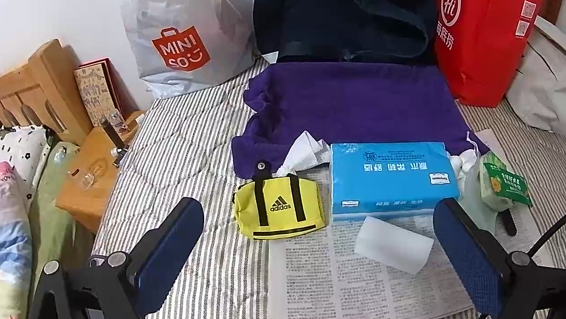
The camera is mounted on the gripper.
The red paper bag near (480, 25) sits 0.374 m from the camera.
Measured across, the blue tissue pack comes to 0.092 m.
The distance from the camera to the blue tissue pack is 0.307 m.
Between the white sponge block and the purple cloth, the one closer to the camera is the white sponge block.
Weighing the green packet against the white Miniso bag near (181, 25) for camera distance, the nearer is the green packet.
